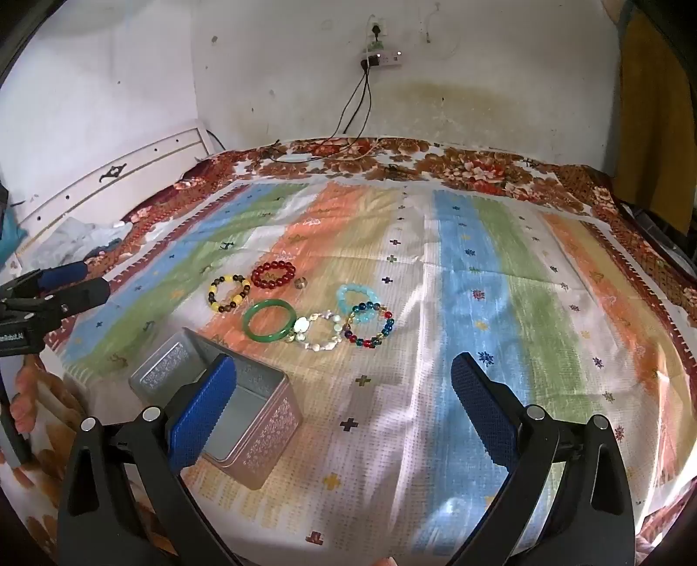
Which is further off, the surface at x=277, y=186 or the surface at x=552, y=259?
the surface at x=277, y=186
closer one? the surface at x=195, y=278 / the surface at x=450, y=210
the surface at x=195, y=278
distance from the surface at x=195, y=278 to the surface at x=329, y=462? A rough figure will do.
around 39cm
Am I right that the surface at x=329, y=462 is closer to the camera than the surface at x=156, y=439, or not? Write 1 for yes and 0 for no.
0
